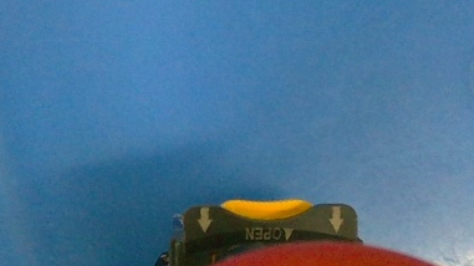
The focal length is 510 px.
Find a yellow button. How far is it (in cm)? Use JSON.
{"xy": [258, 210], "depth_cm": 8.6}
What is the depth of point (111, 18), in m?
0.127
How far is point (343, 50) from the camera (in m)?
0.127
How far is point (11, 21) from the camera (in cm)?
12.8
